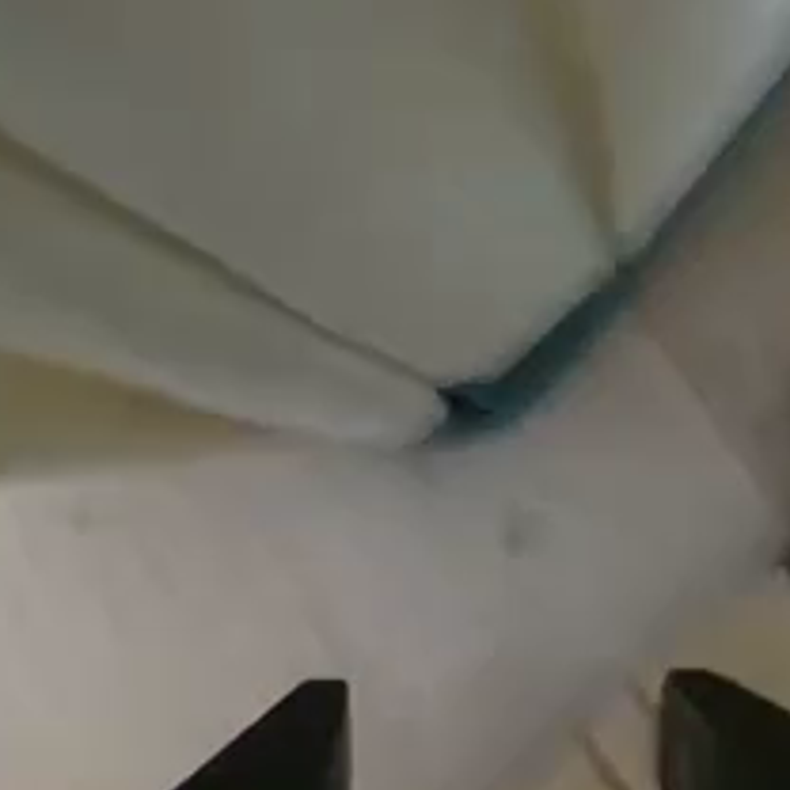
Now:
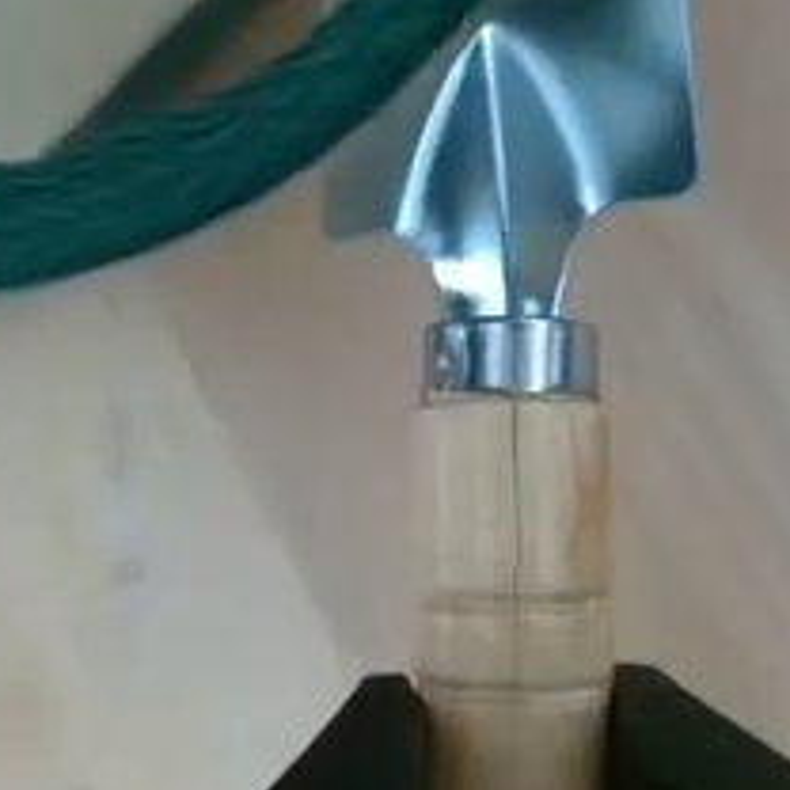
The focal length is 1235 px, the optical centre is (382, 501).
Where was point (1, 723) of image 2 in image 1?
hidden
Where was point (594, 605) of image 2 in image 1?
moved
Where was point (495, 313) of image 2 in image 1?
moved
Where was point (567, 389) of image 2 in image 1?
moved
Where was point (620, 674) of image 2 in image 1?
on the gripper
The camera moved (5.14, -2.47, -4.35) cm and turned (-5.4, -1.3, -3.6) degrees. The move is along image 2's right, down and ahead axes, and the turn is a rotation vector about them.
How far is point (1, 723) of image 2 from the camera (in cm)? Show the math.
In image 1: hidden, so can't triangulate
Depth by eye ~ 18.9 cm
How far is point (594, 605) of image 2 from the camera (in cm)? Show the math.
In image 1: it moved, so can't triangulate
Depth by eye ~ 9.6 cm
